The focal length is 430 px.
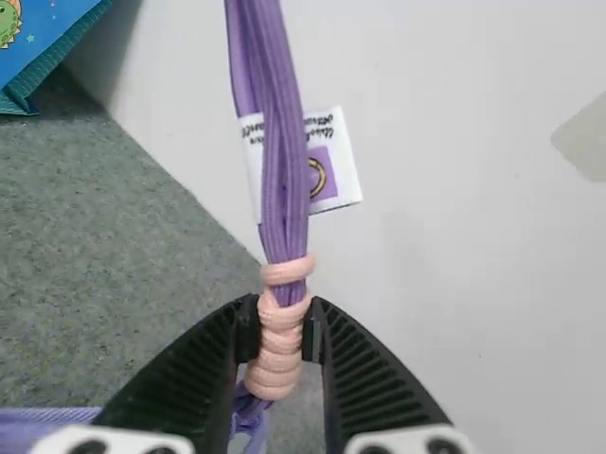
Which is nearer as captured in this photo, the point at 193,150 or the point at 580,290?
the point at 580,290

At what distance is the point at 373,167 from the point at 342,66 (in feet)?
0.352

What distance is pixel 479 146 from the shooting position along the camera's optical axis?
399 mm

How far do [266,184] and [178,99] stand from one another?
1.603ft

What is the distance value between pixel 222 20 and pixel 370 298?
0.361 metres

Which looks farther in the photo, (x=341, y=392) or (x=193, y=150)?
(x=193, y=150)

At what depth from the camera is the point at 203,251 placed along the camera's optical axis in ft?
1.756

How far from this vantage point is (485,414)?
497 millimetres

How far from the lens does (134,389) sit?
0.274 feet

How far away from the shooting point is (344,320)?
0.383ft

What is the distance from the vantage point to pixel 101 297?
43.0cm

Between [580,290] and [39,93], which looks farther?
[39,93]

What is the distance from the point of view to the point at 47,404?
13.65 inches

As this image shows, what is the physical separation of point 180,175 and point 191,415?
0.544 meters

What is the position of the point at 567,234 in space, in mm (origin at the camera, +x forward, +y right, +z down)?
(391, 232, 6)

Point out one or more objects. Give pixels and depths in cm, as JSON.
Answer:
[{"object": "pink coil", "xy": [269, 374], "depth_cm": 12.5}, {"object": "purple strap", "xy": [269, 142], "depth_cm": 10.7}, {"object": "white label", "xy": [327, 162], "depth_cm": 11.7}, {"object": "white wall", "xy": [474, 236], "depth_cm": 43.1}]

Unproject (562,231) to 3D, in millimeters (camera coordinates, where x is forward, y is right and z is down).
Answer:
(392, 229, 3)

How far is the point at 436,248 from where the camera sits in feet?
1.486
